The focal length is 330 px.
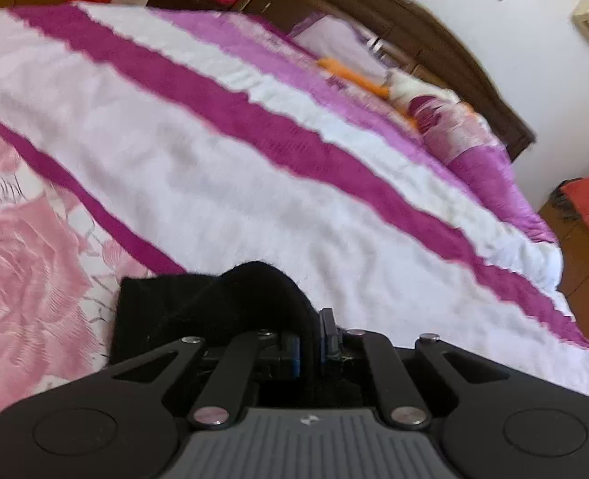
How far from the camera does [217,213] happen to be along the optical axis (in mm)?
243

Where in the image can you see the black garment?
(204, 302)

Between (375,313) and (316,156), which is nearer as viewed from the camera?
(375,313)

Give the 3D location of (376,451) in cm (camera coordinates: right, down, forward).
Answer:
(1.4, 3.7, 4.9)

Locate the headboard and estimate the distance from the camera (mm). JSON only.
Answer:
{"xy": [423, 34], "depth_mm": 1556}

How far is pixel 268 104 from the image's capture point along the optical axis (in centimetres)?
51.9

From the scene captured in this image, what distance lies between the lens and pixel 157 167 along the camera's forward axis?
240 mm

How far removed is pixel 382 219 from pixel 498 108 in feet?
6.309

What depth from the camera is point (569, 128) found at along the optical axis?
164.8cm

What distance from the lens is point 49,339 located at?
116mm

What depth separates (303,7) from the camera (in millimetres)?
1502

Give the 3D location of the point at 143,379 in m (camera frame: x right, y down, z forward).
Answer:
(-0.040, 0.036, 0.076)

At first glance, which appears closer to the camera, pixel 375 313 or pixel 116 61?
pixel 375 313

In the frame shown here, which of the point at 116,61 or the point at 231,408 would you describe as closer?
the point at 231,408

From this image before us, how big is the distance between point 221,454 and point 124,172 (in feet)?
0.705

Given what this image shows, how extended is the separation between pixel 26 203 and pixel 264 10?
182.6 cm

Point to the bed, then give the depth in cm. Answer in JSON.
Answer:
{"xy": [222, 171], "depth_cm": 27.9}

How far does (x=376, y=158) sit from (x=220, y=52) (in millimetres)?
444

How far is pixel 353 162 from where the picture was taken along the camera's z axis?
1.632 feet

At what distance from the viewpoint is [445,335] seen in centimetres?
27.9
